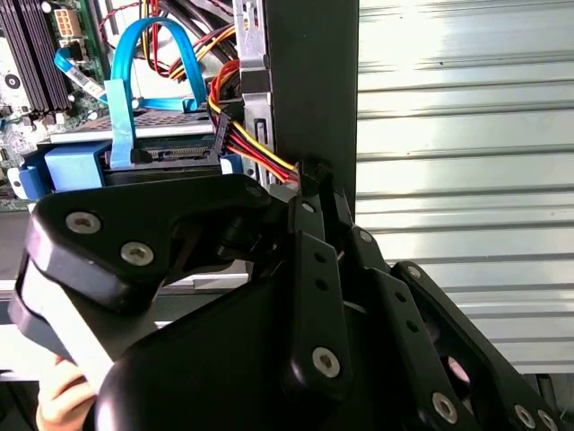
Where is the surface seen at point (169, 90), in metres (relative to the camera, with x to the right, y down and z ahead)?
(-0.101, -0.107, 0.305)

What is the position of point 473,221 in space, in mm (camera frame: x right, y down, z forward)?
(192, 8, 360)

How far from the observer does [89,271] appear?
6.7cm

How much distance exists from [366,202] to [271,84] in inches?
9.07

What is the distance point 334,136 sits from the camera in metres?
0.152

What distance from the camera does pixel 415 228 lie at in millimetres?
367

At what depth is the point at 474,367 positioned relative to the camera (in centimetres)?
9.1

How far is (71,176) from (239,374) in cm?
16.4

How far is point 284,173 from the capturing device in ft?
0.511

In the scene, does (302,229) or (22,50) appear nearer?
(302,229)

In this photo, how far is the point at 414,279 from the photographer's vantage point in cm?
11.5

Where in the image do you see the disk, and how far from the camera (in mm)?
[170,155], 181 mm

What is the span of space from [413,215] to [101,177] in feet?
0.943

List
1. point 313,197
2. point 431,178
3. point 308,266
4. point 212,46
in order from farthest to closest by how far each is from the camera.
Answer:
point 431,178 → point 212,46 → point 313,197 → point 308,266

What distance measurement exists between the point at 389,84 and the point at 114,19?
234 millimetres

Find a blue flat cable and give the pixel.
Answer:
[126, 81]

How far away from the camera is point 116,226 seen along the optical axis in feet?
0.250

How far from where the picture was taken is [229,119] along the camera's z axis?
0.153 meters

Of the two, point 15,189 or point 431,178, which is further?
point 431,178
